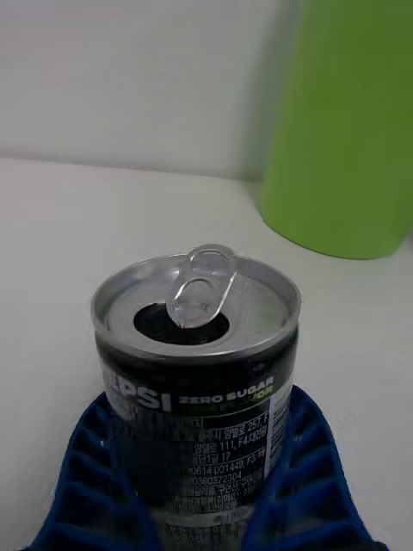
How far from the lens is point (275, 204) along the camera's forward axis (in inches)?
12.80

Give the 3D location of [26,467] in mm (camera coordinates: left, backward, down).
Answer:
(78, -146, 82)

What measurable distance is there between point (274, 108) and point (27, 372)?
1.119ft

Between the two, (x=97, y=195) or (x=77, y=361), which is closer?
(x=77, y=361)

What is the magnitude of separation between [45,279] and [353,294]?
0.772 feet

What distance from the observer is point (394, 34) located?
206 millimetres

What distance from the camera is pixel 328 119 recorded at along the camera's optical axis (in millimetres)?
252

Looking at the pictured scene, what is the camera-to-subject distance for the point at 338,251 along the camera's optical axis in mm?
306

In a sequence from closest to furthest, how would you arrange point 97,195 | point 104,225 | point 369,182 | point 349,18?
point 349,18 → point 369,182 → point 104,225 → point 97,195

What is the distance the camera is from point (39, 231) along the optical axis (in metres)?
0.285

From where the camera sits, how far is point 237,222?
1.104 feet

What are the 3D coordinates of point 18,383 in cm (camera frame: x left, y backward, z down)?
(9.8, -17.6, 5.6)

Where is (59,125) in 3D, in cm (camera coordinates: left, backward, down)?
(16.0, -36.8, -16.7)

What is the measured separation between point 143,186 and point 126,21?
0.151m

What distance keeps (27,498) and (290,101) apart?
310 mm

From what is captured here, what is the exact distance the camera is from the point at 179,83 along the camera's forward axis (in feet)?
1.134

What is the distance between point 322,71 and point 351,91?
1.06 inches

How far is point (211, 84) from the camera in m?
0.347

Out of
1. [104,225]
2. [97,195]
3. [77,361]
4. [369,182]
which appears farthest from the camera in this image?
[97,195]

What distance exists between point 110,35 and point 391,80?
0.255 meters

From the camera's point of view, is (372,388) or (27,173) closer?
(372,388)

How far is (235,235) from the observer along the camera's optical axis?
12.50 inches
